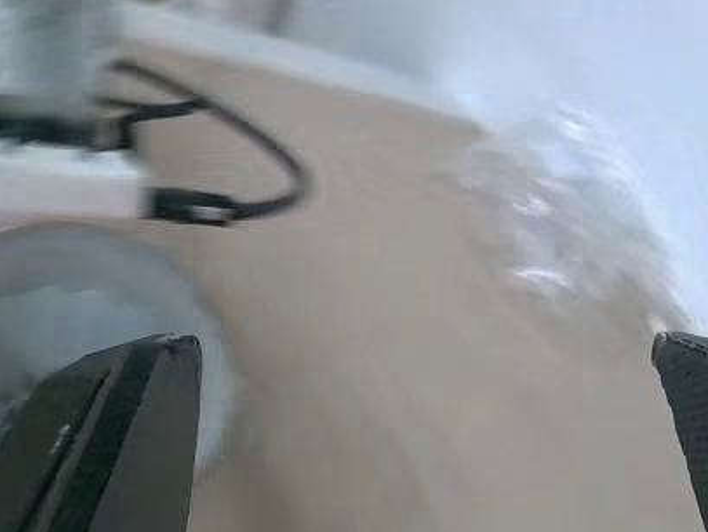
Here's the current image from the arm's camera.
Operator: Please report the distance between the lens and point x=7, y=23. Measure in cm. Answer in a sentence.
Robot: It's roughly 23.7 centimeters from the lens.
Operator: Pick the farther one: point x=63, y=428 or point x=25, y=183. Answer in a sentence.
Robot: My answer is point x=25, y=183.
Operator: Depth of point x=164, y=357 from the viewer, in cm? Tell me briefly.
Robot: Close to 8.3 centimeters.
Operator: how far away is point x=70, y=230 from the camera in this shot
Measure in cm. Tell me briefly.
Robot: Estimated at 15.0 centimeters.
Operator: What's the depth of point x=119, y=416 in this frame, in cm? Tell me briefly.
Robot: Looks like 7.0 centimeters.
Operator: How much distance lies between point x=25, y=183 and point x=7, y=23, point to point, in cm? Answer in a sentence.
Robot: They're about 9.8 centimeters apart.
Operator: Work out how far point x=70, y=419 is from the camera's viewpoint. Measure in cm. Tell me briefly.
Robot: Approximately 6.8 centimeters.
